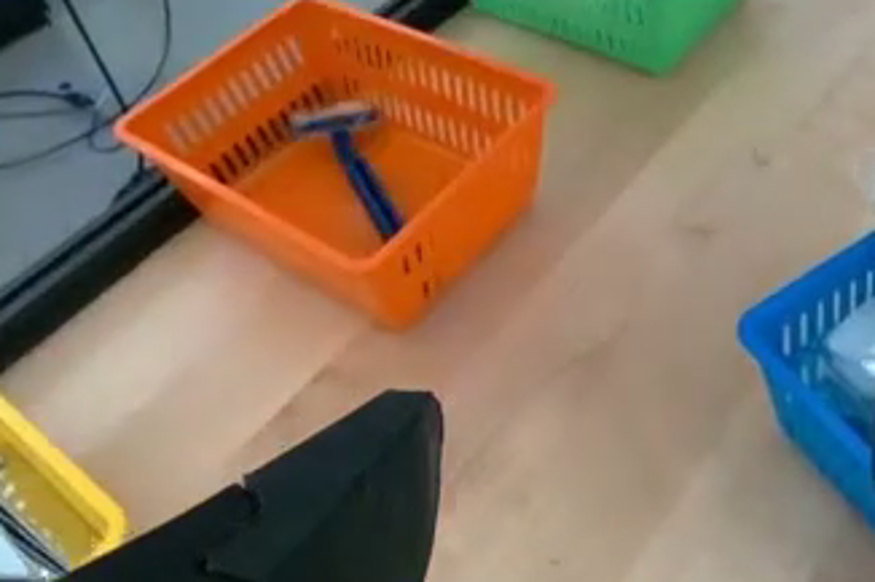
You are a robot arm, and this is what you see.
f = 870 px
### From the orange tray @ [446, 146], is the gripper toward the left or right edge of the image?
right

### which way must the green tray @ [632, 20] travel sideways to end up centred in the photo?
left

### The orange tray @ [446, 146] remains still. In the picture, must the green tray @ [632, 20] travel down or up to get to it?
down

